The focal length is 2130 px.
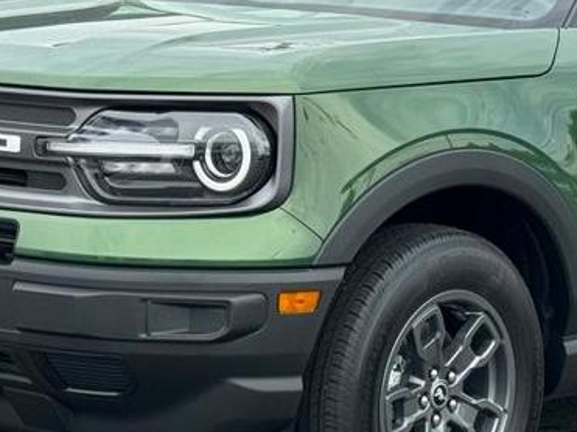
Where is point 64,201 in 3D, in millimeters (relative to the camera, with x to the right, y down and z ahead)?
(-494, -33, 4753)

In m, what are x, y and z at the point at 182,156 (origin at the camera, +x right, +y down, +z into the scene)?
(-0.23, -0.13, 4.69)

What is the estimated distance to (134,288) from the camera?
4645 mm

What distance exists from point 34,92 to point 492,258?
1.19 metres

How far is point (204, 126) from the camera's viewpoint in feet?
15.4

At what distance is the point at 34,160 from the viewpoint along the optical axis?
4812 millimetres

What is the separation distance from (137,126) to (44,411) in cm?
70

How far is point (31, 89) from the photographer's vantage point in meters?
4.81

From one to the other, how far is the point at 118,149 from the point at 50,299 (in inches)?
14.0

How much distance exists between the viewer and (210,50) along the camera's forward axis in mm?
4879

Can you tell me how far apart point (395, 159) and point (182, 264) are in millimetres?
596

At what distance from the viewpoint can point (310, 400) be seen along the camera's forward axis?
4.88 m

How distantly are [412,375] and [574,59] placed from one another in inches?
36.9

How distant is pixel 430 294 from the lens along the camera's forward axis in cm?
503

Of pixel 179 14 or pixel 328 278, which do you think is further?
pixel 179 14

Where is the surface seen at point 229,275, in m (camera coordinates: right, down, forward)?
(-0.13, 0.13, 4.67)

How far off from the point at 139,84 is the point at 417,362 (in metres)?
0.99

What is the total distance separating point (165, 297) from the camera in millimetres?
4650

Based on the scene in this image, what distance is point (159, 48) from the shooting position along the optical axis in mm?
4898
